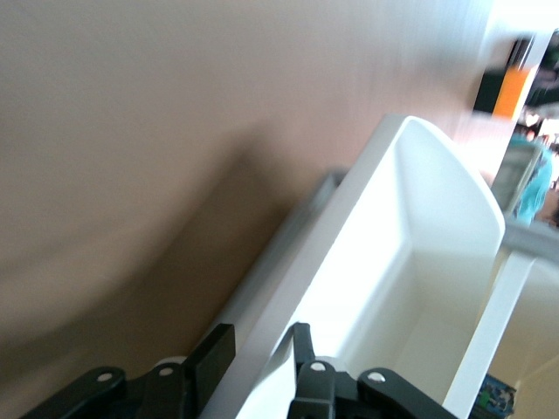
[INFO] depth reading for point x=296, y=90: 225 millimetres
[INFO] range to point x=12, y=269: 137 millimetres
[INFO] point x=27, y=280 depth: 142 millimetres
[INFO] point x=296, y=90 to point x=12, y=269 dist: 182 millimetres
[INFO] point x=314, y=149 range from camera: 268 millimetres
